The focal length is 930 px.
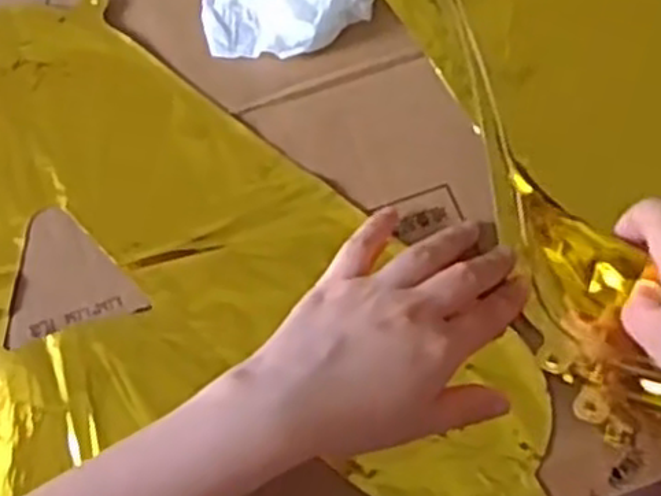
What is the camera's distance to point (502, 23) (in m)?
0.514

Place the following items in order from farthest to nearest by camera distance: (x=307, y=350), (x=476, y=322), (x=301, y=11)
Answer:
1. (x=301, y=11)
2. (x=476, y=322)
3. (x=307, y=350)

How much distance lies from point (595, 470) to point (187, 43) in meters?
0.303

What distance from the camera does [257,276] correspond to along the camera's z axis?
0.468 m

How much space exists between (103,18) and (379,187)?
180mm

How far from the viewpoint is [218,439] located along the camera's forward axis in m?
0.372

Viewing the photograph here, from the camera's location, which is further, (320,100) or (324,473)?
(320,100)

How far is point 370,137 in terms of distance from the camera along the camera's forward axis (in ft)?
1.640

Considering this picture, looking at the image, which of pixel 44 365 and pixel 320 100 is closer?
pixel 44 365

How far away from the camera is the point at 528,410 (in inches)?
17.90

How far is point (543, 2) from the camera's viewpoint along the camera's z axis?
0.514m

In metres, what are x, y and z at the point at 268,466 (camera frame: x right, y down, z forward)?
(-0.026, 0.091, 0.386)

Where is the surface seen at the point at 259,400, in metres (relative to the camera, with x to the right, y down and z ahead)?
(-0.030, 0.063, 0.384)

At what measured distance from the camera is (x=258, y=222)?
1.560ft

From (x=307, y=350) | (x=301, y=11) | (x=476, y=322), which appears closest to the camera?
(x=307, y=350)

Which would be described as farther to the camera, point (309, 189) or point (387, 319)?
point (309, 189)

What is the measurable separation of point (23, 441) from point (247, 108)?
0.678 ft

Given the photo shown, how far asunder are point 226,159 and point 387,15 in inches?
4.86

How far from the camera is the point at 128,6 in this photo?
20.40 inches

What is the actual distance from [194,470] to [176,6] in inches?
10.74

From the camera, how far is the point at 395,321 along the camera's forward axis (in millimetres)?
415

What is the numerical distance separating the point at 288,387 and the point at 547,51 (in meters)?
0.239

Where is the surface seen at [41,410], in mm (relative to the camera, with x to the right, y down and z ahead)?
(-139, 78, 439)
